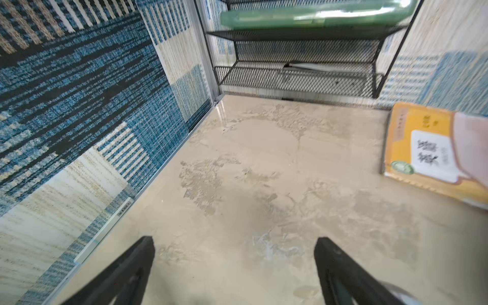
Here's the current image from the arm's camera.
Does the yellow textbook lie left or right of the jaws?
right
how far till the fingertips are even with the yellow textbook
185 mm
